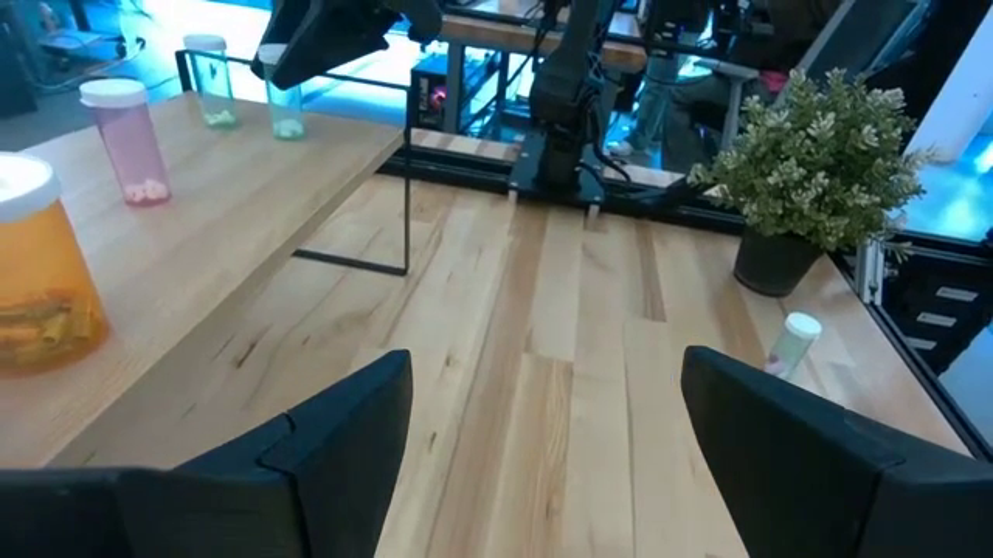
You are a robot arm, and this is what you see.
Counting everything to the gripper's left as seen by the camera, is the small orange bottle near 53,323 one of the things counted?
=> yes
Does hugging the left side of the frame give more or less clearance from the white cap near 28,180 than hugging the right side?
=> less
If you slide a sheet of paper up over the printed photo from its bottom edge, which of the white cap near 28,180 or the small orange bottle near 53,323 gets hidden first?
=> the small orange bottle
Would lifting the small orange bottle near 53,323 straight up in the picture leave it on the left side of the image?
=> yes
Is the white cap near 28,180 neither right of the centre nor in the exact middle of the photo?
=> yes
